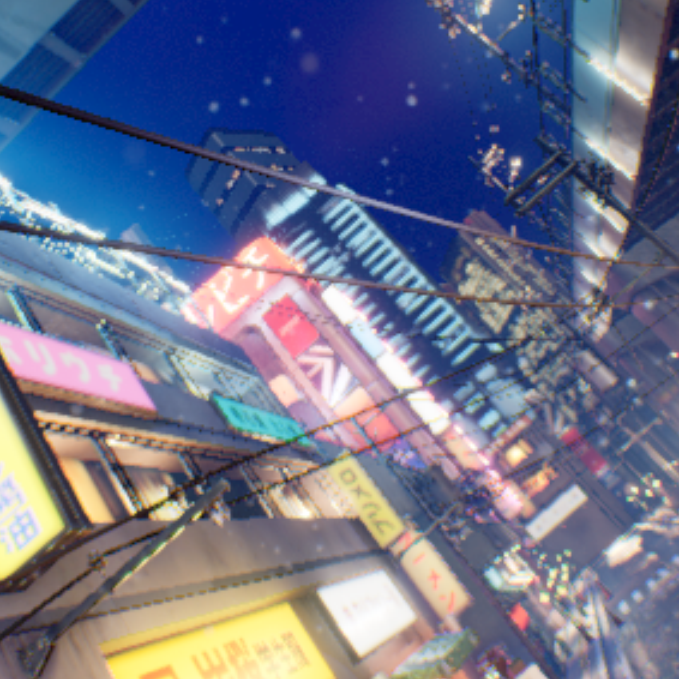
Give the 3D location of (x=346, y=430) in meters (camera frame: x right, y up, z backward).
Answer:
(0.30, -5.95, -56.24)

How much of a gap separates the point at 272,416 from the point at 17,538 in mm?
13255

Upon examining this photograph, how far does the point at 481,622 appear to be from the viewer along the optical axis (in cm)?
3147

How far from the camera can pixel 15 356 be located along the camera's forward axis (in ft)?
32.5

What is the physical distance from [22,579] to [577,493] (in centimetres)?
7334

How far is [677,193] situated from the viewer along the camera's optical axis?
98.7 ft

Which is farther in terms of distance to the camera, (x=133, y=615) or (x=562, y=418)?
(x=562, y=418)

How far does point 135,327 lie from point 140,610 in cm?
798

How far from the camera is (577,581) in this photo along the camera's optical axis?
60782 millimetres

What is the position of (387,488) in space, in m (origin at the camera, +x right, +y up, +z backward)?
(1.83, -5.78, -33.25)

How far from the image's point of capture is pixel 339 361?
56320 mm

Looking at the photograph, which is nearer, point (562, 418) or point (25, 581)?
point (25, 581)

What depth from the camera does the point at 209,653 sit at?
32.4 ft

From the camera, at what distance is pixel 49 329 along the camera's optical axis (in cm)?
1369

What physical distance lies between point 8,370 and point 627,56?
16113 millimetres

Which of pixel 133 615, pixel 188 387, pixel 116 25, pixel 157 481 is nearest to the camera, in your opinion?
pixel 133 615

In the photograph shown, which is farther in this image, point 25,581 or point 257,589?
point 257,589

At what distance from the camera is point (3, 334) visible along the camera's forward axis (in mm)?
10029

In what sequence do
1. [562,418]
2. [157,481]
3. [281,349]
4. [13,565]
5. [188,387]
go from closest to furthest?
[13,565]
[157,481]
[188,387]
[281,349]
[562,418]

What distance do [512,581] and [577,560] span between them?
137 feet

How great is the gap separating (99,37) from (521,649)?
88.8 ft

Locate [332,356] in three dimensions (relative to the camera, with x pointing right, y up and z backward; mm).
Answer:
(-696, -803, -56543)

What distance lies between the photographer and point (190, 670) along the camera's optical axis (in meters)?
9.24
